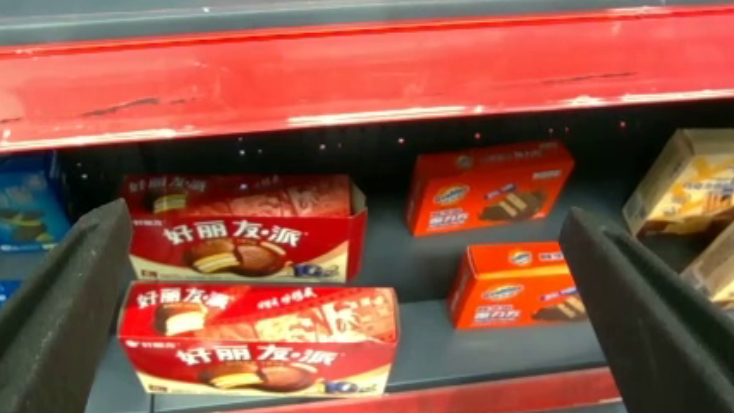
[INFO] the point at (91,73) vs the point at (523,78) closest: The point at (91,73).
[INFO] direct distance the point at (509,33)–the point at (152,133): 16.5 cm.
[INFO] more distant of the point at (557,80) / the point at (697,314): The point at (557,80).
